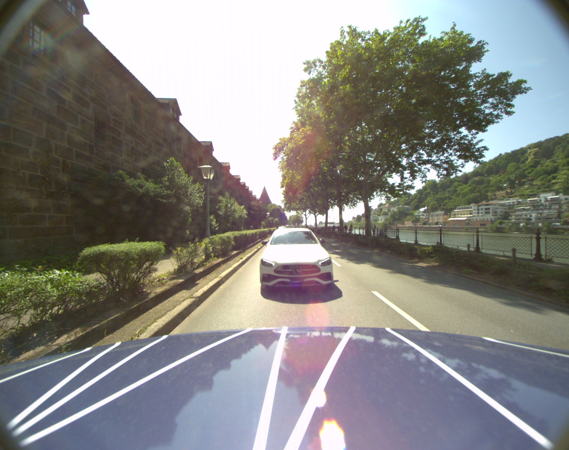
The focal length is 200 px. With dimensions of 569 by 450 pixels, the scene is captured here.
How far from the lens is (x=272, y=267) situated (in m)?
4.56

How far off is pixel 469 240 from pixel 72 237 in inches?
718

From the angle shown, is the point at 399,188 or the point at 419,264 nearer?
the point at 419,264

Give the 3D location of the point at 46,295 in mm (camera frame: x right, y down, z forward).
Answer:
(-2939, 841, 2454)

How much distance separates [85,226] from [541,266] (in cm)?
1755

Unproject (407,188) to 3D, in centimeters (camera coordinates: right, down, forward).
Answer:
(1613, -506, 2635)

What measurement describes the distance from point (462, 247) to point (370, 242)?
16.1 ft

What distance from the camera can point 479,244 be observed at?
1050cm

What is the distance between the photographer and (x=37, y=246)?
6274mm

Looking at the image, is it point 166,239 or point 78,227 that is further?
point 166,239

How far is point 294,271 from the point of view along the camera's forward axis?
173 inches

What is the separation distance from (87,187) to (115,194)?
3.83 feet

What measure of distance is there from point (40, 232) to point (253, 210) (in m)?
36.9

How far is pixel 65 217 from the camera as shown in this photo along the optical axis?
7109 mm

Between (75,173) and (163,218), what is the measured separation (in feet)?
11.4

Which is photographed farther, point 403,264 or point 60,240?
point 403,264

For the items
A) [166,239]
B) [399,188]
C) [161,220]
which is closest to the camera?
[161,220]

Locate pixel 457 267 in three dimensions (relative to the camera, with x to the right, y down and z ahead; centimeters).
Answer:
(597, 140, 695)

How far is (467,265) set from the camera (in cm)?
649

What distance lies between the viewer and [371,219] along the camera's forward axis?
19.7m

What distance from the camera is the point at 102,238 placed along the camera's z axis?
8479mm

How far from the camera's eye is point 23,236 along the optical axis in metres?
5.91

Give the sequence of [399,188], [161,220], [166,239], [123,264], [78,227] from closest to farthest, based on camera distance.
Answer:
[123,264], [78,227], [161,220], [166,239], [399,188]
